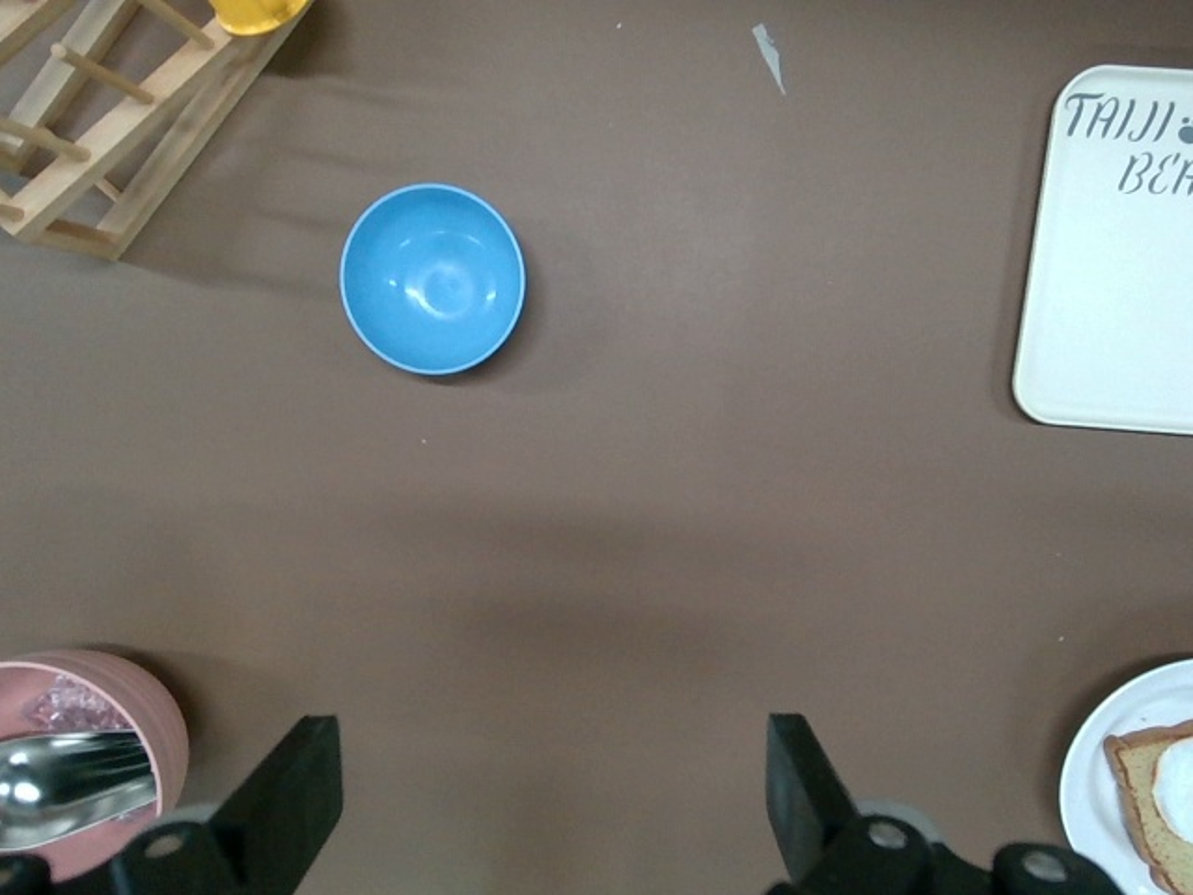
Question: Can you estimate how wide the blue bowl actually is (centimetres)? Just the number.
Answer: 13.4

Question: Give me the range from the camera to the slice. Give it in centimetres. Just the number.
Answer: 57.3

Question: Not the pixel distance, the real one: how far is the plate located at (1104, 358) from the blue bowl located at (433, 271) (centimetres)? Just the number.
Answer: 52.7

